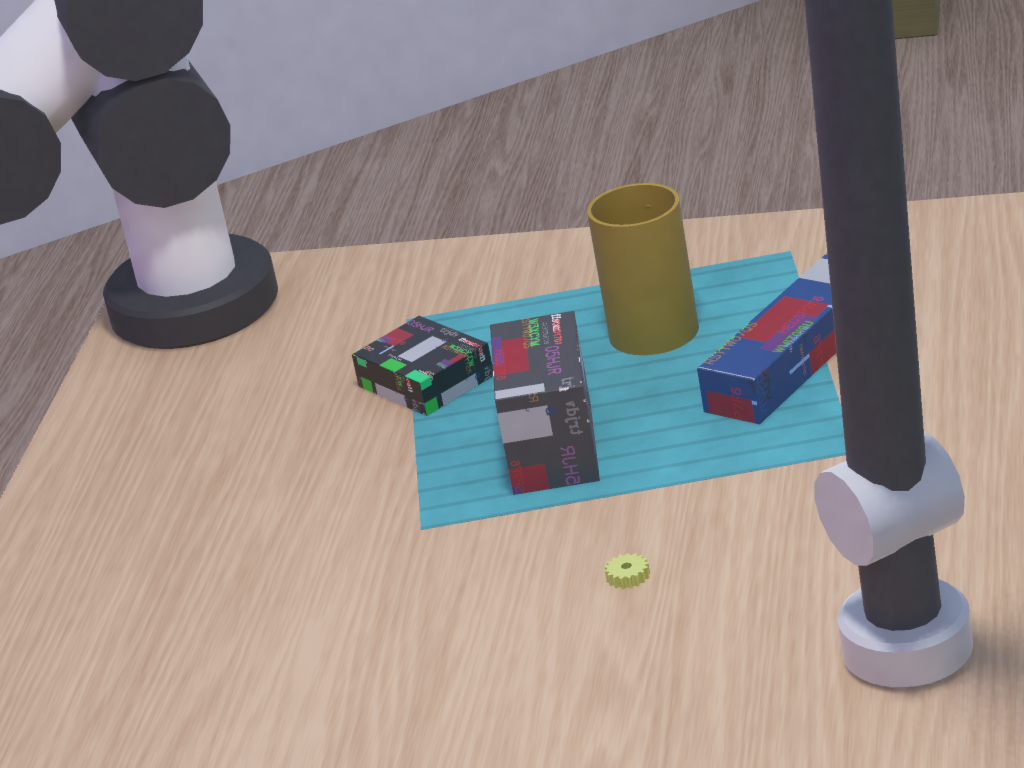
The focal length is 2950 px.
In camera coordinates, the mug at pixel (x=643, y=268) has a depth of 2.25 m.
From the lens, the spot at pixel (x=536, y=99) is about 4.80 m away.
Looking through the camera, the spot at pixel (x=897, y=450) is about 1.79 m away.
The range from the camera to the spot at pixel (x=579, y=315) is 2.36 m.
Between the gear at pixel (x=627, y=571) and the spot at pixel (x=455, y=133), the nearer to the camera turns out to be the gear at pixel (x=627, y=571).
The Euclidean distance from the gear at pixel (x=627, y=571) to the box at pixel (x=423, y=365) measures 0.32 m.
